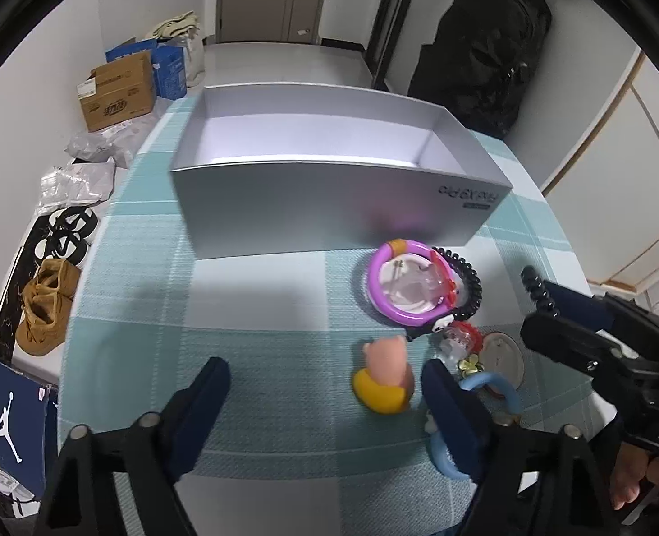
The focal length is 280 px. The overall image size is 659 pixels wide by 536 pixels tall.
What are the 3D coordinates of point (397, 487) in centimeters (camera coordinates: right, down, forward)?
(3.3, 10.1, 9.7)

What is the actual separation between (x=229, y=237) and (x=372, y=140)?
0.139 m

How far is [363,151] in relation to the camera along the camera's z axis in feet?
0.686

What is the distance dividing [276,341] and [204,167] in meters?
0.084

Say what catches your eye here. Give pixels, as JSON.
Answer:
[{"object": "light-blue bangle", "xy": [510, 394]}]

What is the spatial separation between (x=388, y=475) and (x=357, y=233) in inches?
4.95

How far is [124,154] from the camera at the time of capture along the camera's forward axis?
25.47 inches

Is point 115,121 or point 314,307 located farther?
point 115,121

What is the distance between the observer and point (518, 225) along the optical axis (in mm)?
218

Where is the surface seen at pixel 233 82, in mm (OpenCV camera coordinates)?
(-487, -975, 1148)

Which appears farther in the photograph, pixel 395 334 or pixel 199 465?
pixel 395 334

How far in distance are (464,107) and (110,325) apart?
1.917ft

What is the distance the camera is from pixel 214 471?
88 millimetres

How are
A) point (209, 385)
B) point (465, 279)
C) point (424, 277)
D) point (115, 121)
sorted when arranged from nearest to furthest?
point (209, 385), point (424, 277), point (465, 279), point (115, 121)

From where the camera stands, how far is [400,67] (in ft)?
3.395

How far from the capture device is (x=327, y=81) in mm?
1286

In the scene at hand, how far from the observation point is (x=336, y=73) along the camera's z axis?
4.553 feet

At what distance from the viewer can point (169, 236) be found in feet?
0.480
